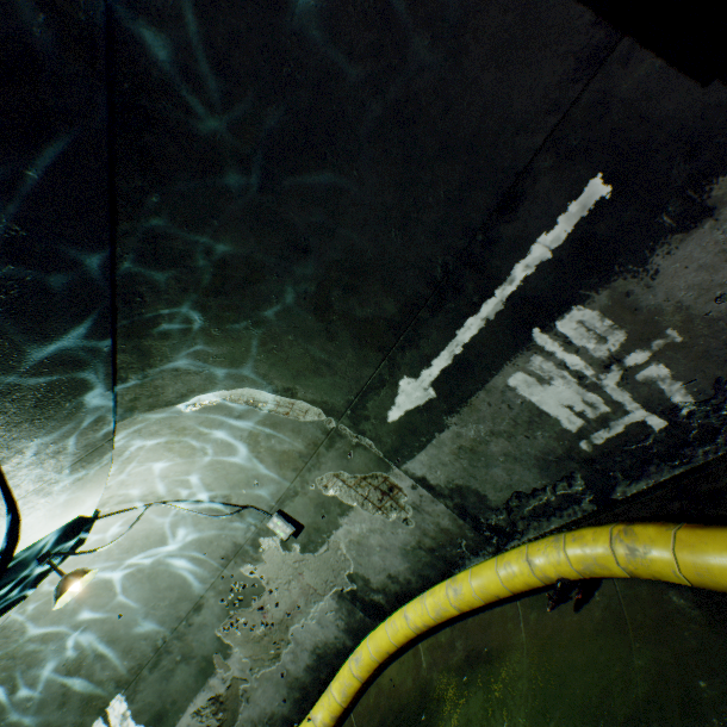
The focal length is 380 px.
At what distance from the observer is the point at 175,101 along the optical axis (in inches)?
74.9

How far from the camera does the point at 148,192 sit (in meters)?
2.17

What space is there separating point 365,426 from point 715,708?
11.2ft

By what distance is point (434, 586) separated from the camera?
16.9 feet

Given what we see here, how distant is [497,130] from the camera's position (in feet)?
7.91

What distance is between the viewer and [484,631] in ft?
15.2

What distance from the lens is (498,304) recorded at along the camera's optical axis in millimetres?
3132

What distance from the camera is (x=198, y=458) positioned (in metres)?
5.09

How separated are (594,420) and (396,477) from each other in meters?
2.43

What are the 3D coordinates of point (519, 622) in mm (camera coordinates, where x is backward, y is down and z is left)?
(-4249, 2856, -1715)

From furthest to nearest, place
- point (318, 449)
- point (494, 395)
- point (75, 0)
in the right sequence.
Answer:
point (318, 449) → point (494, 395) → point (75, 0)

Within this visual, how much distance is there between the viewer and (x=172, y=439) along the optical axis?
4.55 metres

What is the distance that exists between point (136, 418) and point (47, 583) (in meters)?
2.87

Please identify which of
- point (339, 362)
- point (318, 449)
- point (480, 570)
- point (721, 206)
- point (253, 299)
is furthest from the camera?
point (318, 449)

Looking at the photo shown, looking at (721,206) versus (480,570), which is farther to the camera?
(480,570)

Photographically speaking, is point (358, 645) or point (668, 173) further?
point (358, 645)

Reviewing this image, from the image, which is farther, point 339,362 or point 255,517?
point 255,517

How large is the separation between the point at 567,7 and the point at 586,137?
665 millimetres

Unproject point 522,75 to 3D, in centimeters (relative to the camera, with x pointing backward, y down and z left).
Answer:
(-220, -169, -93)

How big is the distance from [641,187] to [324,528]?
18.2 ft

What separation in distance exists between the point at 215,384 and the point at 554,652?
4287 mm

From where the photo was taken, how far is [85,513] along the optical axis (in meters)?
4.22

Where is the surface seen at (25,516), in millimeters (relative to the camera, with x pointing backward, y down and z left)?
(-3286, 1305, 2885)
